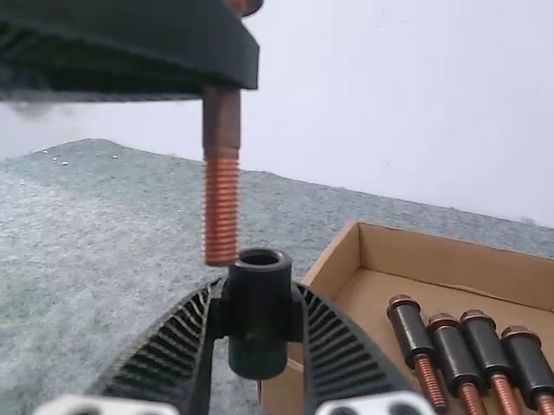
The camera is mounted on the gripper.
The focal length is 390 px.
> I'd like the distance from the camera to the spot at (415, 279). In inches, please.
approx. 11.6 inches
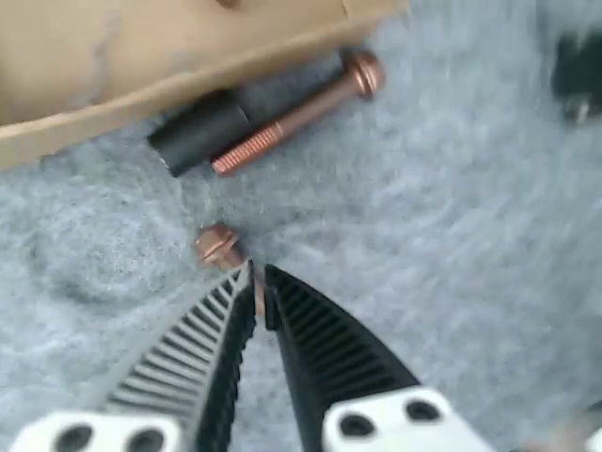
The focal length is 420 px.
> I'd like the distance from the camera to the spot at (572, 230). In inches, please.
approx. 7.6 inches
